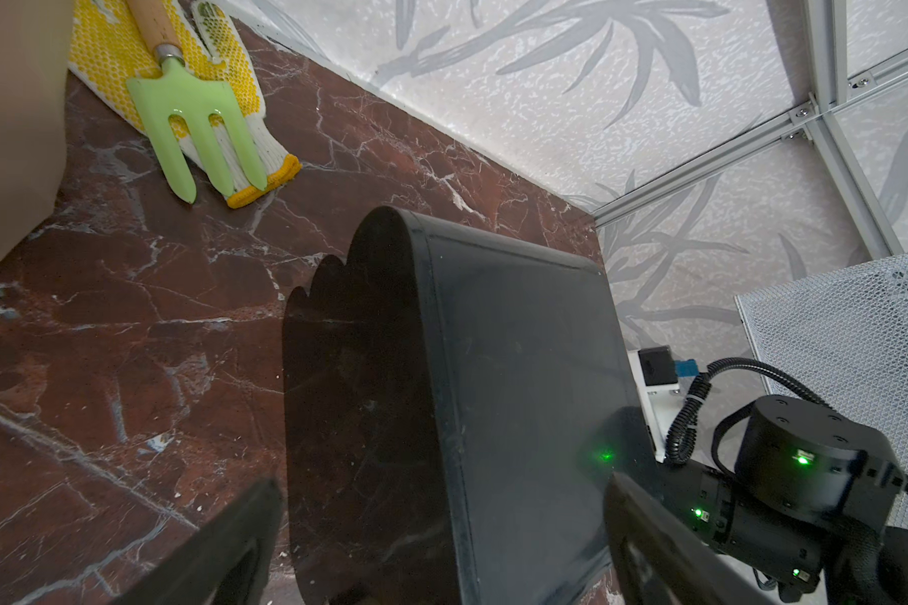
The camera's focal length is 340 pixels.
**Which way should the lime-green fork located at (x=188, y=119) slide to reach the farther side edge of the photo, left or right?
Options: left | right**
right

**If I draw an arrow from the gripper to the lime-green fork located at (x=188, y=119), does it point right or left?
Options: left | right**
left

